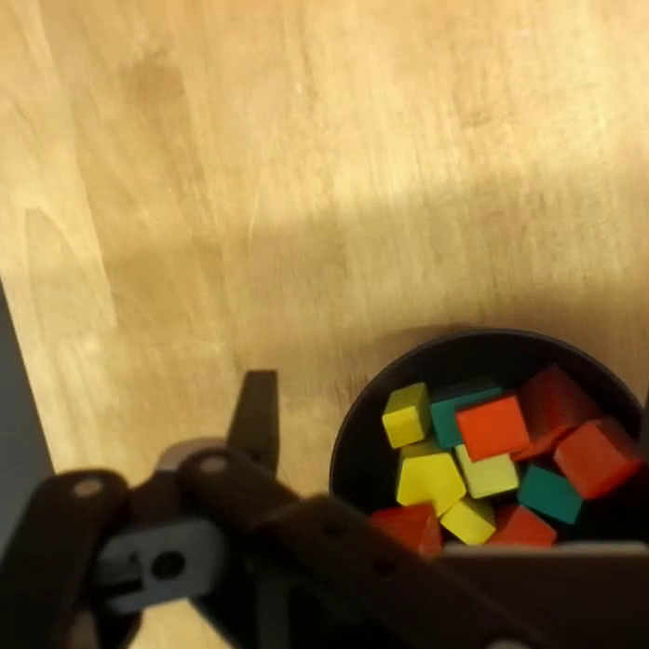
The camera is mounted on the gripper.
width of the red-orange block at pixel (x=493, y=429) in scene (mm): 32
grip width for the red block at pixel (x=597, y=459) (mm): 37
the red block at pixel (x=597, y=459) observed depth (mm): 344
